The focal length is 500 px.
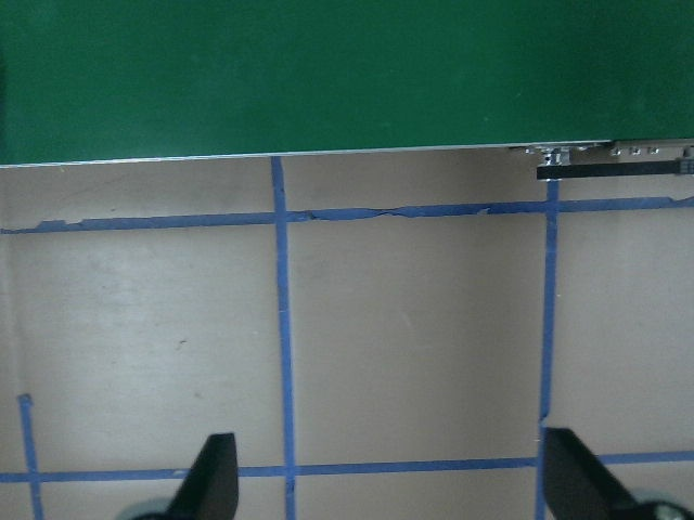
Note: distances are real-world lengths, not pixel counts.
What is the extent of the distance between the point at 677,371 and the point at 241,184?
0.43 m

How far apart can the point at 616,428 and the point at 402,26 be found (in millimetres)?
405

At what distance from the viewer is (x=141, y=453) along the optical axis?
1.553 ft

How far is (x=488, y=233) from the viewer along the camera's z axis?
0.44 m

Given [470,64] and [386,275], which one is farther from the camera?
[386,275]

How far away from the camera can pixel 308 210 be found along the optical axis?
441mm

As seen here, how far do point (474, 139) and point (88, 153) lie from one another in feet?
0.92

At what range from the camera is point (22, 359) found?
459 mm

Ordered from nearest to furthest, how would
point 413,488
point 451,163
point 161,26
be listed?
point 161,26
point 451,163
point 413,488

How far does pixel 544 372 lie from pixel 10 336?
0.49 metres

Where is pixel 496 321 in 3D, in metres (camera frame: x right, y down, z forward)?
(0.131, 0.056, 0.456)

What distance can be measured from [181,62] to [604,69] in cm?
30.3

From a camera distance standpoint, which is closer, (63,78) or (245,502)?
(63,78)

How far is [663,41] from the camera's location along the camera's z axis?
0.36 meters

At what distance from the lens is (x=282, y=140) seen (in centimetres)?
36.2

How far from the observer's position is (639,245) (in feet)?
1.46

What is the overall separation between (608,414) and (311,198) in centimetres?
34.1

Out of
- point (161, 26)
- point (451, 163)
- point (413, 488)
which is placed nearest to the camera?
point (161, 26)

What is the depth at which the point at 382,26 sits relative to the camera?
35.5 cm

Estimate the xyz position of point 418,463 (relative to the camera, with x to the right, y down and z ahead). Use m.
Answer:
(0.063, 0.194, 0.475)

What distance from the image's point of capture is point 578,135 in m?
0.36

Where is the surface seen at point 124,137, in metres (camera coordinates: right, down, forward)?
(-0.164, -0.088, 0.362)

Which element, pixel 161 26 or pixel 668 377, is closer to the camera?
pixel 161 26
